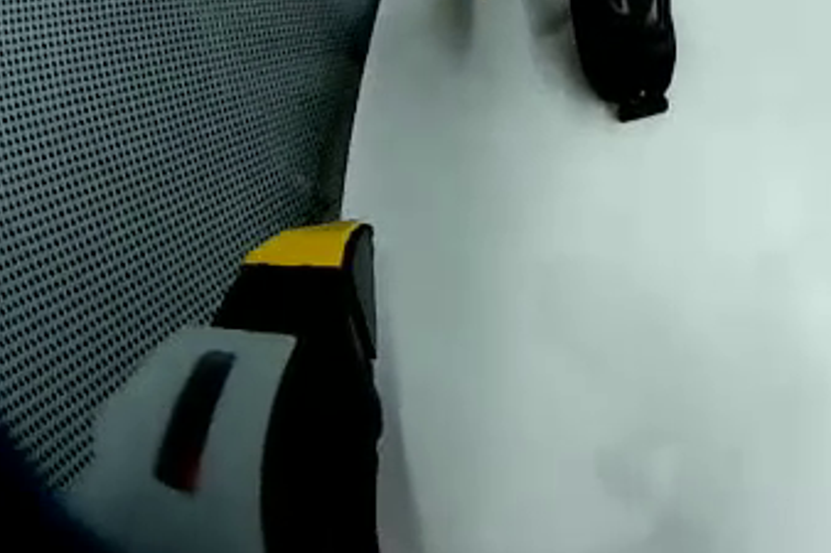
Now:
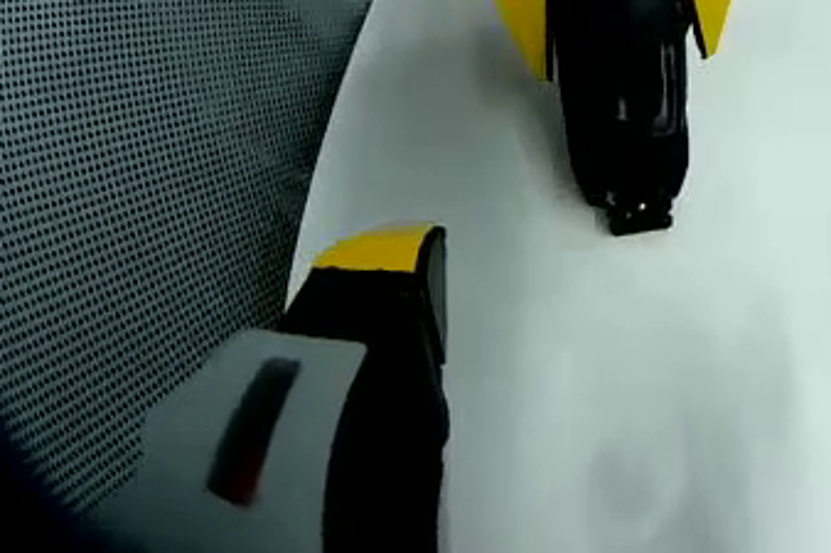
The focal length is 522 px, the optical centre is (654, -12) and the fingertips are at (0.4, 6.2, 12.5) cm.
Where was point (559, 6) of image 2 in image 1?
out of view
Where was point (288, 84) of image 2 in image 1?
[313, 52]
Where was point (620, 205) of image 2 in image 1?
[624, 98]
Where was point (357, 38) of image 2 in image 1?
[378, 4]
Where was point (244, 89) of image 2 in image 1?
[268, 62]
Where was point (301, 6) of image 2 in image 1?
out of view
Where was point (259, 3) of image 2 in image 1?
out of view
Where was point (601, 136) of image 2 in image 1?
[606, 34]
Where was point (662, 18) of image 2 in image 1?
out of view
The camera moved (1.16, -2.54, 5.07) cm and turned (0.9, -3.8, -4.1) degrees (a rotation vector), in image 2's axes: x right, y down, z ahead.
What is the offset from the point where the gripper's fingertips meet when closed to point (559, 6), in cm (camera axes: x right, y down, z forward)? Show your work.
In image 1: out of view, so can't triangulate
Estimated depth ≈ 17.6 cm
Right of the camera = (x - centre x) * depth / focal length = (559 - 654) * 17.6 / 522 = -3.2 cm
Down from the camera = (y - centre y) * depth / focal length = (6 - (-12)) * 17.6 / 522 = 0.6 cm
From the fingertips = (right, down, depth) - fingertips = (-3.2, 0.6, 17.6) - (0.4, 6.2, 12.5) = (-3.6, -5.6, 5.1) cm
Between the fingers? no
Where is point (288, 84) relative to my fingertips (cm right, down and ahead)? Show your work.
In image 1: (313, 52)
Lens distortion: too large to triangulate
Estimated depth ≈ 22.7 cm
Right of the camera ≈ -19.6 cm
Down from the camera ≈ 5.2 cm
From the fingertips = (right, down, depth) - fingertips = (-19.6, 5.2, 22.7) - (0.4, 6.2, 12.5) = (-20.0, -1.0, 10.2) cm
Between the fingers? no
